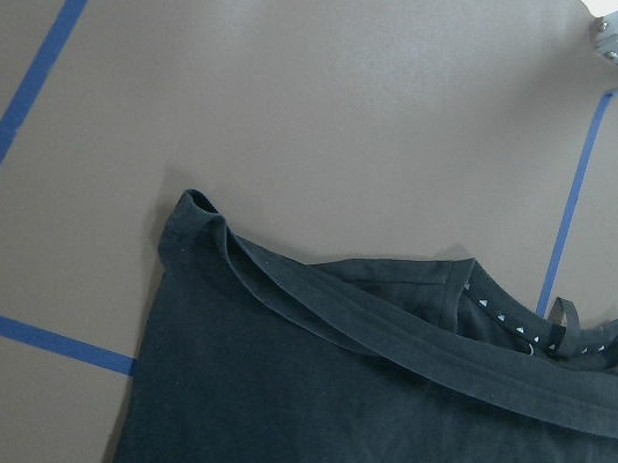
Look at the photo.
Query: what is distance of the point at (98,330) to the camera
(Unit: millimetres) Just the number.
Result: 311
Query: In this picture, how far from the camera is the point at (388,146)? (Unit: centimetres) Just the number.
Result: 38.5
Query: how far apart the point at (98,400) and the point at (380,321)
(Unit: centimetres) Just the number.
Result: 17.8
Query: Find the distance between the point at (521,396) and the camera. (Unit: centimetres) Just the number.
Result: 41.2
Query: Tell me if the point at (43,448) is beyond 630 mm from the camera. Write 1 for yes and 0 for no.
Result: 0
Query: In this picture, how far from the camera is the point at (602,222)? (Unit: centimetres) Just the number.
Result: 46.1
